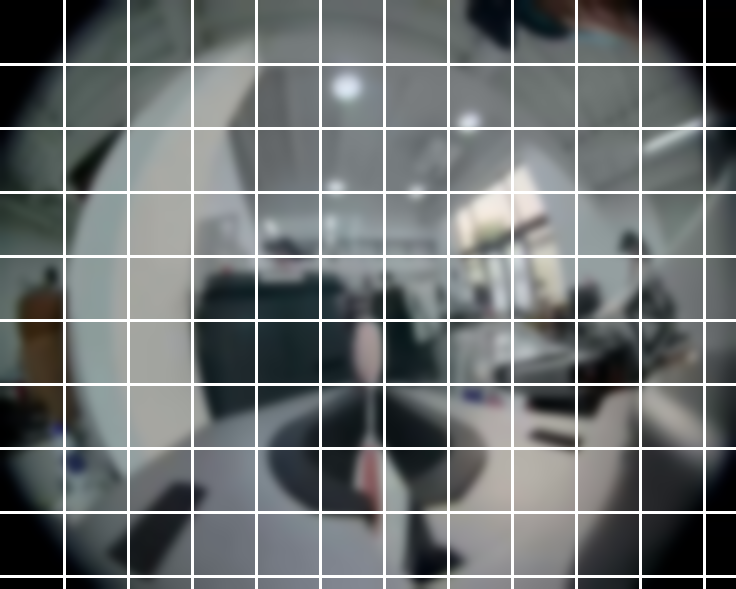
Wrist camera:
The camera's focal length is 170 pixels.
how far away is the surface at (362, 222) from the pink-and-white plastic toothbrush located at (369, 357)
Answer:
The actual distance between the pink-and-white plastic toothbrush located at (369, 357) and the surface at (362, 222) is close to 6.55m.
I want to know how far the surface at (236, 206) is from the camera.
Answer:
The surface at (236, 206) appears at a camera distance of 2.02m.
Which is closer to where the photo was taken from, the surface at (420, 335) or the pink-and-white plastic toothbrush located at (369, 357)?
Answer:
Of the pink-and-white plastic toothbrush located at (369, 357) and the surface at (420, 335), the one nearer the lens is the pink-and-white plastic toothbrush located at (369, 357).
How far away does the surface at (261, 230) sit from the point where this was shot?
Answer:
The surface at (261, 230) lies at roughly 5.58m from the camera.
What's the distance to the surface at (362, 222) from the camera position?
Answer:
The surface at (362, 222) sits 6.06m from the camera.
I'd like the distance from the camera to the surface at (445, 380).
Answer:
Relative to the camera, the surface at (445, 380) sits at a depth of 1.83m.
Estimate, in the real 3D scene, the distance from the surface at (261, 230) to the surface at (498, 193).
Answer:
The actual distance between the surface at (261, 230) and the surface at (498, 193) is close to 8.01m.
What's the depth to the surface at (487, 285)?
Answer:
Seen from the camera, the surface at (487, 285) lies at a depth of 4.96m.
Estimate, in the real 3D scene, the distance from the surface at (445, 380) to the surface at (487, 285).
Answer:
distance from the surface at (445, 380) to the surface at (487, 285) is roughly 4.47m
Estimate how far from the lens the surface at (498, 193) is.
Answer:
The surface at (498, 193) lies at roughly 4.01m from the camera.
